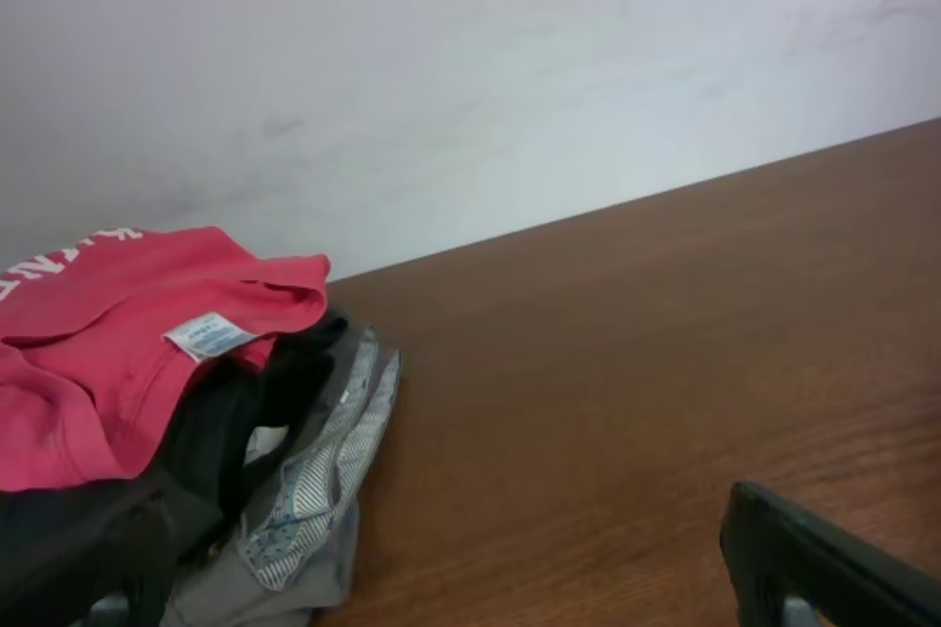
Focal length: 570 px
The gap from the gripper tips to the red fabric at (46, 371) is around 0.26m.
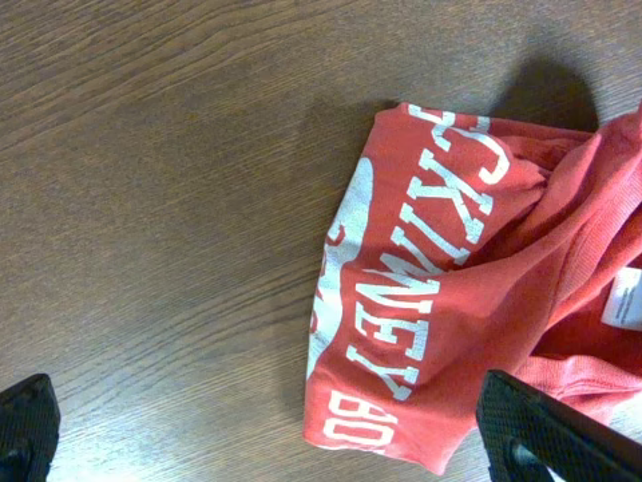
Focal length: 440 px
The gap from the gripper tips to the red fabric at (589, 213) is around 0.20m.
